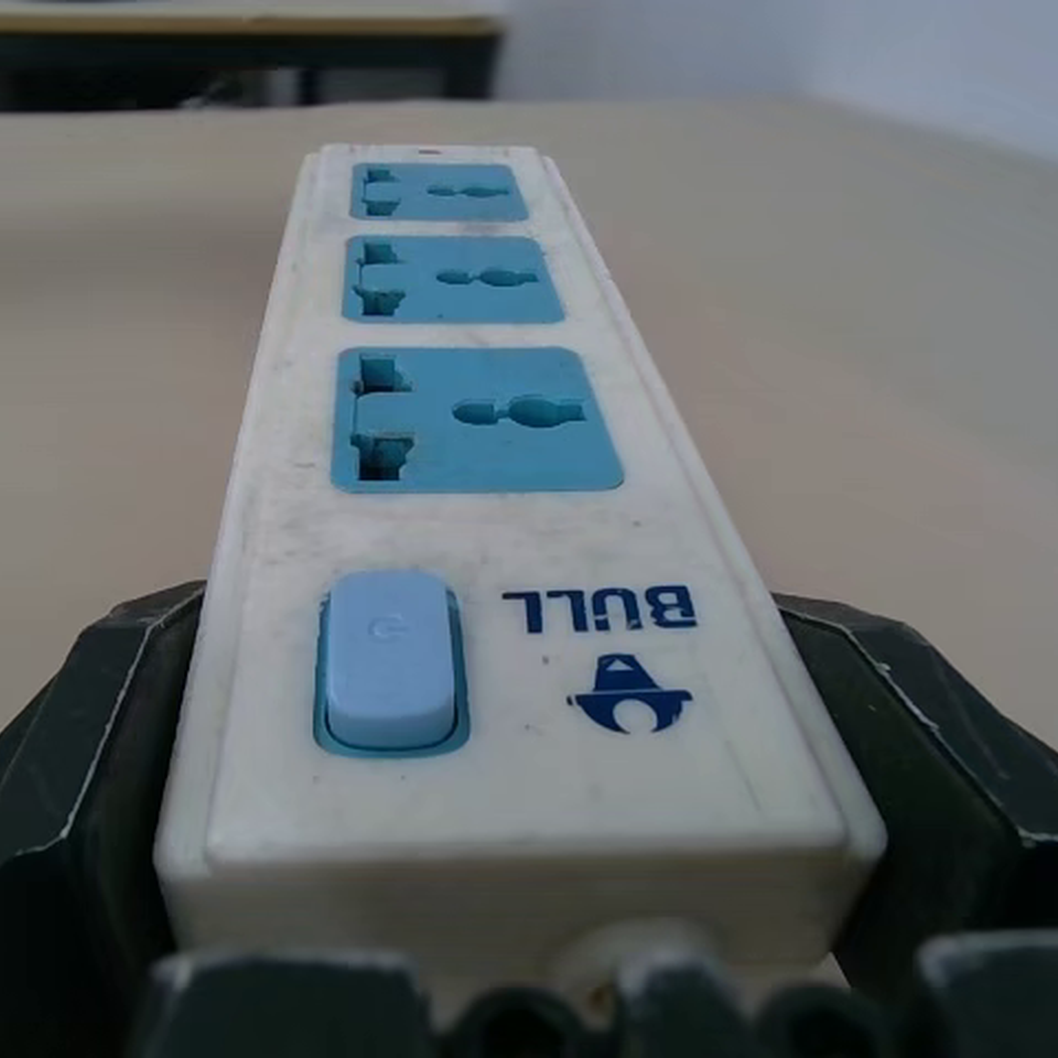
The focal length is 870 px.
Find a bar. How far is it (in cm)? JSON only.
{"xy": [466, 483], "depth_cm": 9.1}
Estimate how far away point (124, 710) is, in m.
0.067
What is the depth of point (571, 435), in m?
0.099
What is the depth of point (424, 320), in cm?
12.3
